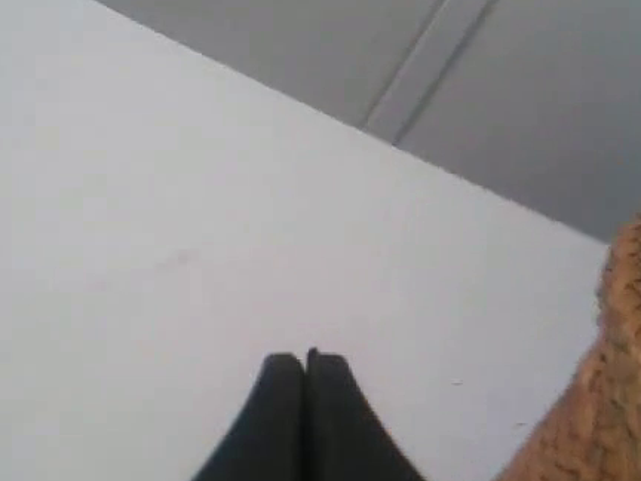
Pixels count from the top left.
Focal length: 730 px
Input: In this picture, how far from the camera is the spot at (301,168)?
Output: Its depth is about 0.653 m.
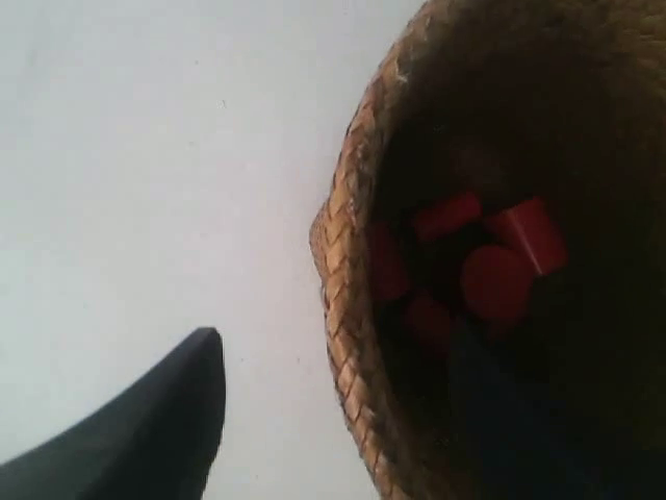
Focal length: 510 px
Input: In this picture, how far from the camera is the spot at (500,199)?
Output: Its depth is about 0.411 m.
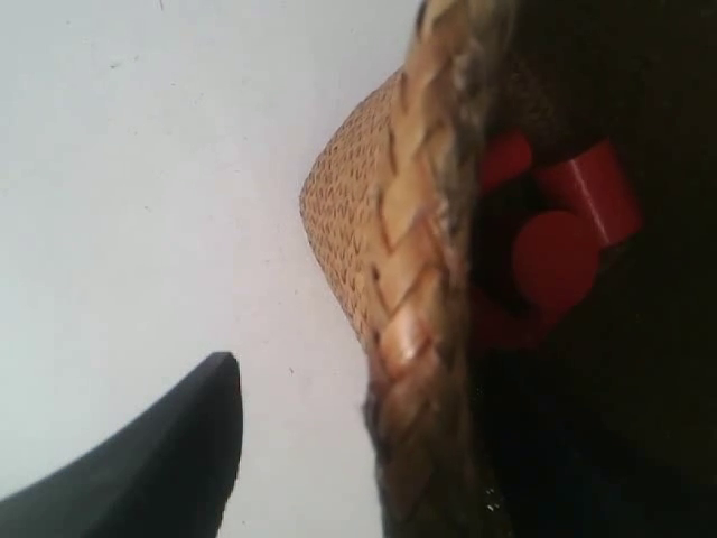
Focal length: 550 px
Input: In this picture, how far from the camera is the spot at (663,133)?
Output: Its depth is about 0.283 m.
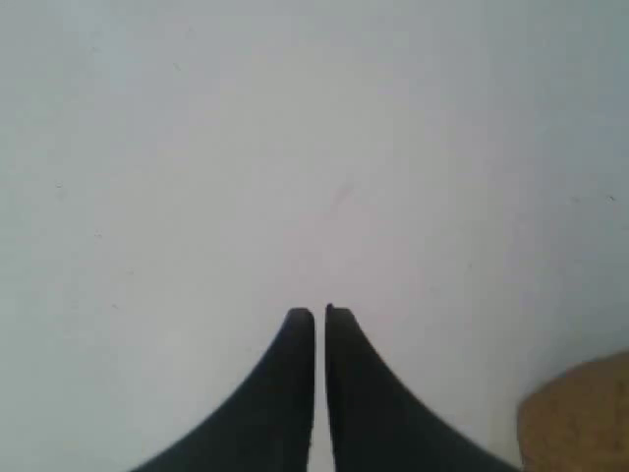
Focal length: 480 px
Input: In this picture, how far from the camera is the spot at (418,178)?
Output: Its depth is about 0.451 m.
